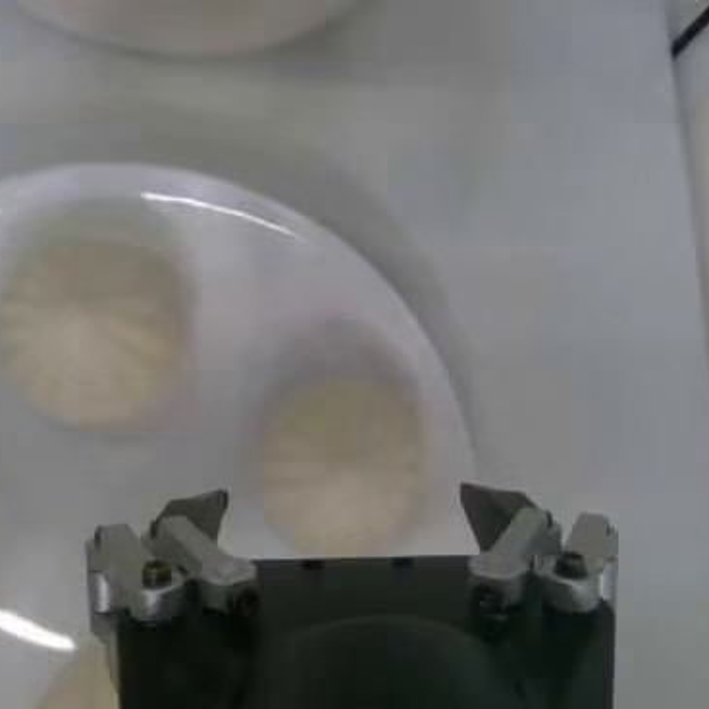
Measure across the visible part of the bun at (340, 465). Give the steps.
Real span ≈ 7.8 cm
Edge pixels: (262, 465), (422, 465)
Span in pixels = 422 - 262 = 160 px
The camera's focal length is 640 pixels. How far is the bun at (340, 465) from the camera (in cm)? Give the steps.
Distance from the camera = focal length * real span / span in pixels = 640 * 7.8 / 160 = 31.2 cm
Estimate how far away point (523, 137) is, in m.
0.362
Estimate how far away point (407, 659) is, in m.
0.123
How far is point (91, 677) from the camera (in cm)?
27.3
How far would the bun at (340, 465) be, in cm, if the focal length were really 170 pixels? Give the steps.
Distance from the camera = focal length * real span / span in pixels = 170 * 7.8 / 160 = 8.3 cm
